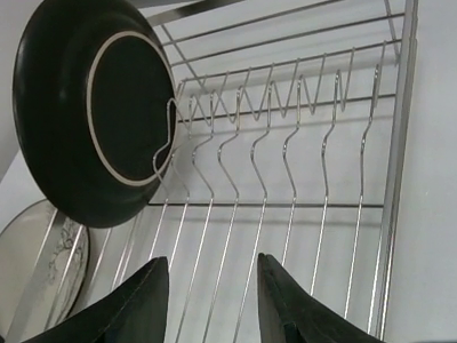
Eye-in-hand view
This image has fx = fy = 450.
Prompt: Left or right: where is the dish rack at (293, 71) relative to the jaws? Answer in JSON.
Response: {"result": "right"}

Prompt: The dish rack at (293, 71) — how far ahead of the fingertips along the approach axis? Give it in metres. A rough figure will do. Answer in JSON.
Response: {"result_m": 0.36}

